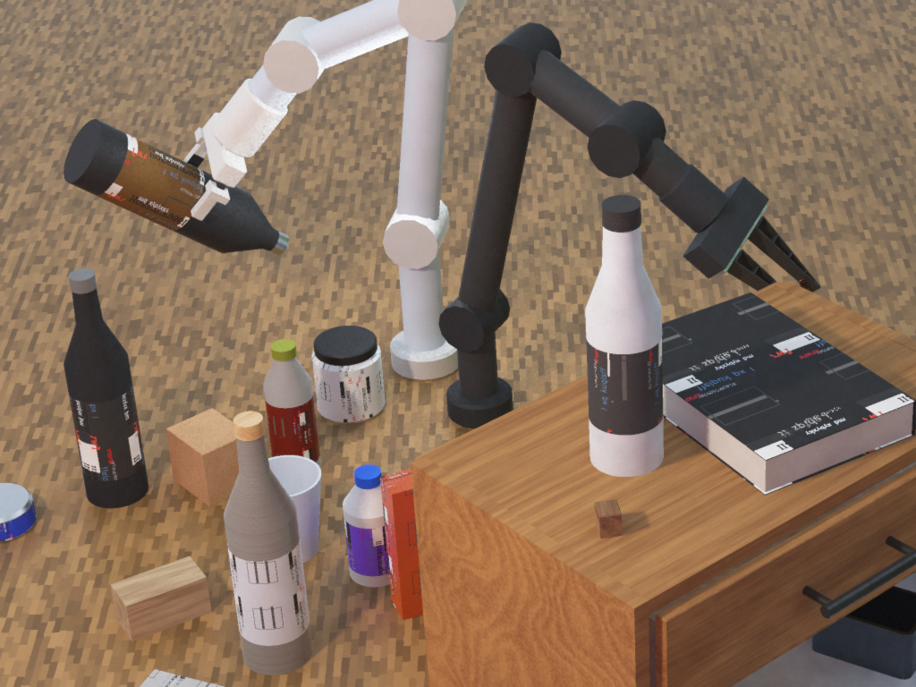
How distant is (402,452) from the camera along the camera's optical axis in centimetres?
265.0

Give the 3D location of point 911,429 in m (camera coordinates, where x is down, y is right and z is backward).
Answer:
(0.071, 0.371, -1.747)

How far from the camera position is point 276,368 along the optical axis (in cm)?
255.0

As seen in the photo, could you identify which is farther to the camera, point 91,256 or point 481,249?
point 91,256

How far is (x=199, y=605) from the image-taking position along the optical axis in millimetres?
2377

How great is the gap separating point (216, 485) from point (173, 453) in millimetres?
74

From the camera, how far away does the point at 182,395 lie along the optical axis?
9.177 ft

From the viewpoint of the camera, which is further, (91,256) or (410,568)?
(91,256)

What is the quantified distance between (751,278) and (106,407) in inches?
30.17

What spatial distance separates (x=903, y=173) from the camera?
3.24 meters

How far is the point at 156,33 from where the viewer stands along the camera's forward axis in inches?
153.82

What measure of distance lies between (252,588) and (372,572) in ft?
0.68

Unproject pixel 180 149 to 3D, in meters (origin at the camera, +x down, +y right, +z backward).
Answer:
(-0.314, -0.450, -3.462)

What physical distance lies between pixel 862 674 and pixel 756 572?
269mm

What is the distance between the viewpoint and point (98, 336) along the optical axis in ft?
8.15

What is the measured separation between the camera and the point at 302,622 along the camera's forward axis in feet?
7.47

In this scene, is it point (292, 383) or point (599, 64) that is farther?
point (599, 64)
